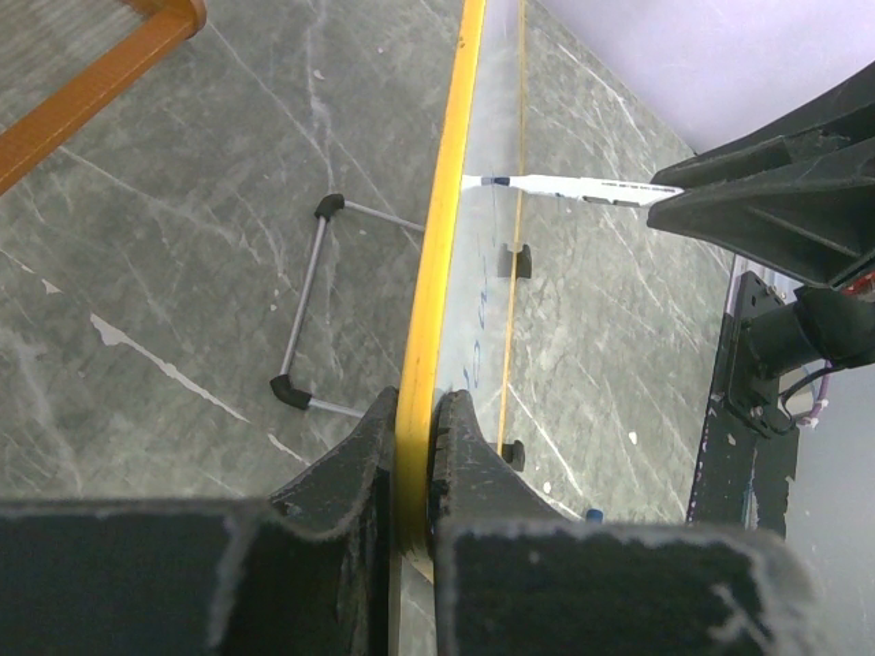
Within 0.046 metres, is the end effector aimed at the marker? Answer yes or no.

no

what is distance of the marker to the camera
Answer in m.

0.241 metres

